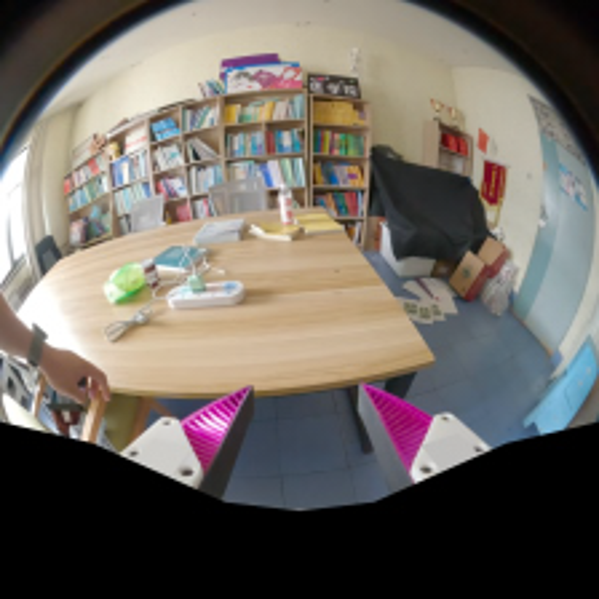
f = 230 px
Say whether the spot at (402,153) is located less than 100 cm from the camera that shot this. no
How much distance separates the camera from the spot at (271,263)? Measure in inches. Its depth is about 31 in.
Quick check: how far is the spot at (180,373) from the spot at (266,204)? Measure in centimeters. It's about 173 cm.
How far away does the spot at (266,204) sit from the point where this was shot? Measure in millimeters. That's 1868 mm.
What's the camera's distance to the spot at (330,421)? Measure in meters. It's about 1.02 m away.
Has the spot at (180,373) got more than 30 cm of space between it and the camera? yes
